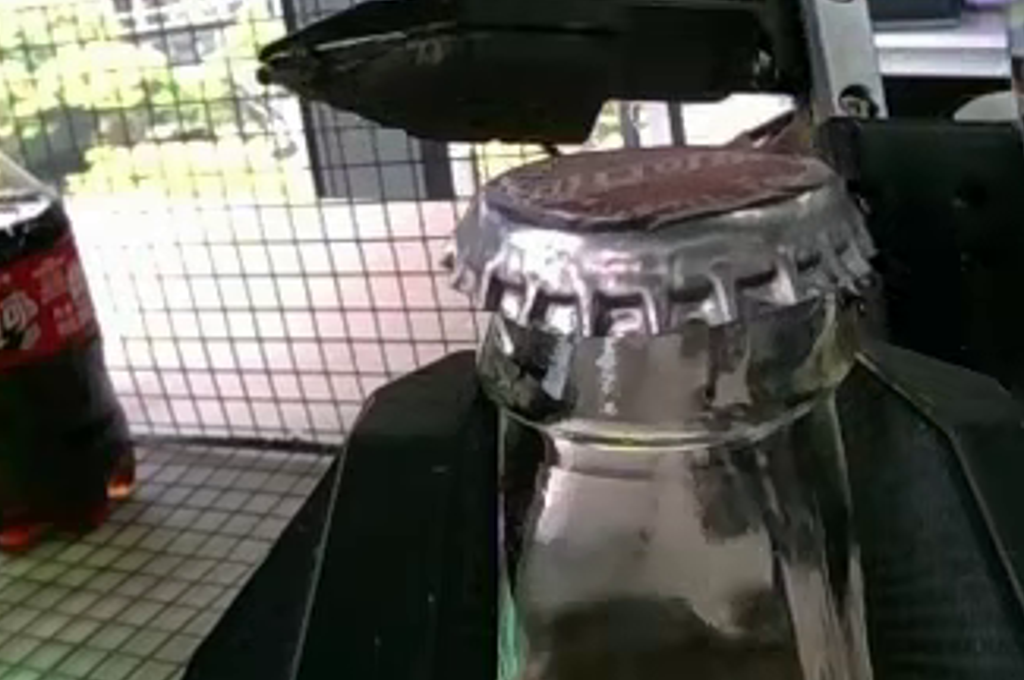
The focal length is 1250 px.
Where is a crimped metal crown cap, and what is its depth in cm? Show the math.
Position in the image: (590, 243)
Opposite edges: (458, 242), (868, 242)
Apparent size = 868 − 458 = 410 px
True size ≈ 2.9 cm
Distance from the camera = focal length × true size / apparent size = 1250 × 2.9 / 410 = 8.8 cm
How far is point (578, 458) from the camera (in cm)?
8.6
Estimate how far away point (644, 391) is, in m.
0.08
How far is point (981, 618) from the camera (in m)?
0.07
